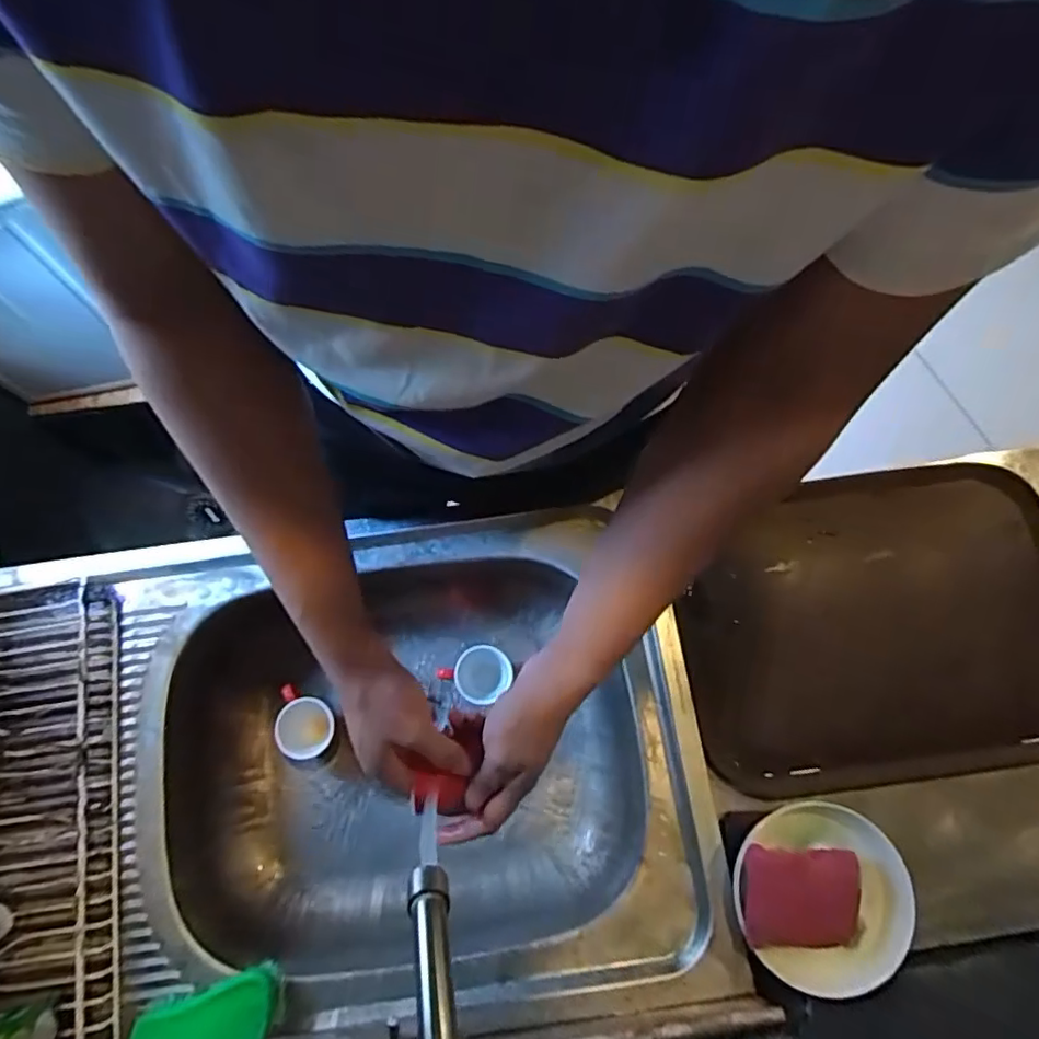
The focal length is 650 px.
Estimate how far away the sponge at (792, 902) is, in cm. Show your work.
Endpoints: (739, 896), (861, 896)
Real span ≈ 10.0 cm
Span in pixels = 861 - 739 = 122 px
Distance from the camera = focal length × real span / span in pixels = 650 × 10.0 / 122 = 53.3 cm
